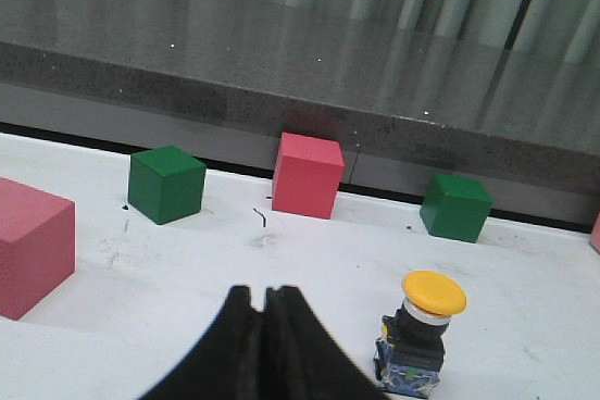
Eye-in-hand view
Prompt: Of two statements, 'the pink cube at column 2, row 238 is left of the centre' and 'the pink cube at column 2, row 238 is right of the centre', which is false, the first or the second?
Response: the second

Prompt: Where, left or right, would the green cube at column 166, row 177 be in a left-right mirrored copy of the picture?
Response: right

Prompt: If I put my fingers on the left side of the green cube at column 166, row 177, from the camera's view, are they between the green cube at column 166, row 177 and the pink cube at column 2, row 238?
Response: yes

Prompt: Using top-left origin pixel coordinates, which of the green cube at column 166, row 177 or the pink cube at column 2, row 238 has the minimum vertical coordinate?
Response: the green cube

